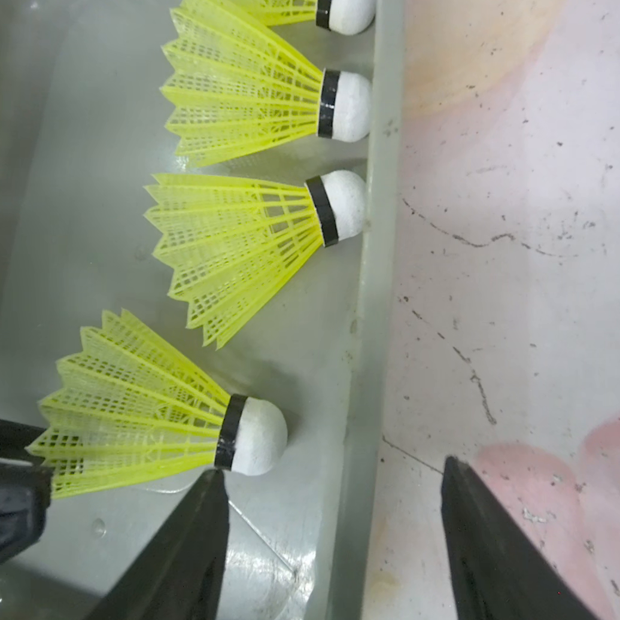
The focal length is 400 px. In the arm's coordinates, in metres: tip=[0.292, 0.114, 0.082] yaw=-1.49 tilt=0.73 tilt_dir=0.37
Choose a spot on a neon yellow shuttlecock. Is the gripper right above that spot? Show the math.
Neon yellow shuttlecock: pixel (143, 419)
Spot straight below the gripper: (338, 483)
Gap right in the picture ≈ -0.075 m
Gap up in the picture ≈ 0.009 m
Picture right, in the arm's axes = (cos(yaw), sin(yaw)) = (cos(-1.49), sin(-1.49)) = (0.081, -0.997)
Picture up, in the arm's axes = (-sin(yaw), cos(yaw)) = (0.997, 0.081)
Move = gap right × picture right + gap up × picture up = -0.075 × (0.081, -0.997) + 0.009 × (0.997, 0.081) = (0.003, 0.076) m
New position = tip + move = (0.292, 0.114) + (0.003, 0.076) = (0.295, 0.190) m
Length of the move = √(0.003² + 0.076²) = 0.076 m
Lined up (within 0.02 m)? 0.076 ≥ 0.02, so no
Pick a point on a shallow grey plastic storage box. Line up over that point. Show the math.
Shallow grey plastic storage box: pixel (3, 107)
Spot straight below the gripper: (338, 483)
Gap right in the picture ≈ -0.213 m
Gap up in the picture ≈ 0.160 m
Picture right, in the arm's axes = (cos(yaw), sin(yaw)) = (cos(-1.49), sin(-1.49)) = (0.081, -0.997)
Picture up, in the arm's axes = (-sin(yaw), cos(yaw)) = (0.997, 0.081)
Move = gap right × picture right + gap up × picture up = -0.213 × (0.081, -0.997) + 0.160 × (0.997, 0.081) = (0.142, 0.225) m
New position = tip + move = (0.292, 0.114) + (0.142, 0.225) = (0.434, 0.339) m
Length of the move = √(0.142² + 0.225²) = 0.266 m
Lined up before the move (within 0.02 m)? 0.266 ≥ 0.02, so no
